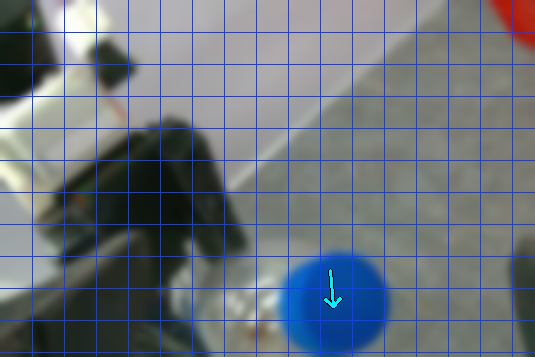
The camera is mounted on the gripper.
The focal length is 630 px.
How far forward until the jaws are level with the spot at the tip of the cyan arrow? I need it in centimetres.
0.5 centimetres
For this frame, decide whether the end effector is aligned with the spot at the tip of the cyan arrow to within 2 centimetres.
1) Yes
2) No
2
